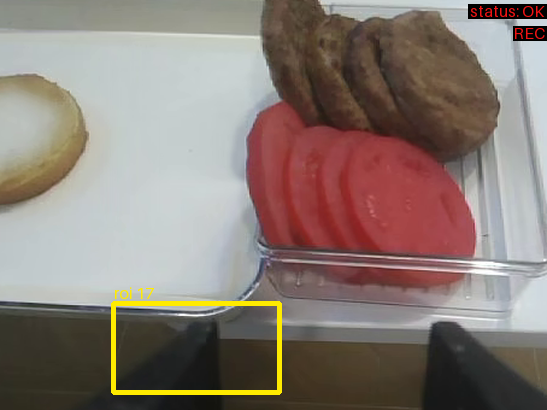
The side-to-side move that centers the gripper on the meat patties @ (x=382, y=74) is 3.2 cm right.
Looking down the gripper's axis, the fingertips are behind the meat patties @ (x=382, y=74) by 21.7 cm.
